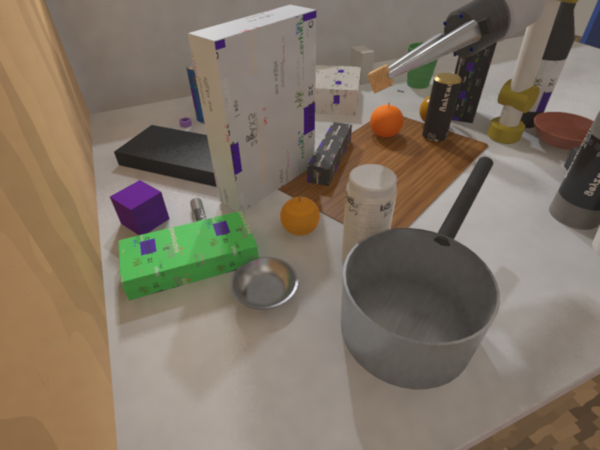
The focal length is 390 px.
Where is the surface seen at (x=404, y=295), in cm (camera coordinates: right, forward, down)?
(14.3, 53.4, 9.6)

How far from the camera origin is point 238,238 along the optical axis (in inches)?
22.56

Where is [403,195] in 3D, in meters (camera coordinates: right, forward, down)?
(0.188, 0.706, -0.054)

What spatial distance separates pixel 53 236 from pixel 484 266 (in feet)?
1.542

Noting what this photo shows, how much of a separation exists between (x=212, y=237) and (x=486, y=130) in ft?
2.230

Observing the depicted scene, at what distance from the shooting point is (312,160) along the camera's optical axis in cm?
72.6

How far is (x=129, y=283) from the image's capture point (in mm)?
519

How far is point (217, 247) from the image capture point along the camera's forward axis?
55.9cm

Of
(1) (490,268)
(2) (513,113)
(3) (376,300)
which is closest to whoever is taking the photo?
(3) (376,300)

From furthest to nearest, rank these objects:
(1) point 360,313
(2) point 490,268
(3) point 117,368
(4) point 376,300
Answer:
(2) point 490,268, (4) point 376,300, (3) point 117,368, (1) point 360,313

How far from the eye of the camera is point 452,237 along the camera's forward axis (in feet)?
1.616

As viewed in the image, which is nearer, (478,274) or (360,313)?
(360,313)

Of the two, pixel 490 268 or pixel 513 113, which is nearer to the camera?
pixel 490 268

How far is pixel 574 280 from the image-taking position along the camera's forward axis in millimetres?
555

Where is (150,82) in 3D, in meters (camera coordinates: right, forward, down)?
(-0.398, 1.036, -0.378)

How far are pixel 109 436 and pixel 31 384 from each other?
6.30 inches

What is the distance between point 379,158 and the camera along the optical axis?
31.53 inches

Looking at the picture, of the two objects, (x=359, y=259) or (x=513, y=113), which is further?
(x=513, y=113)

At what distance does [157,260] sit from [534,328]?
0.506m

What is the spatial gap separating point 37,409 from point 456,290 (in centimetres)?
45.7

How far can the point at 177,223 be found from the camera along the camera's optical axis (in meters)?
0.661

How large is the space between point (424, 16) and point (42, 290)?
132.9 cm

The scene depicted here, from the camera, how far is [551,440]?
1.267 meters
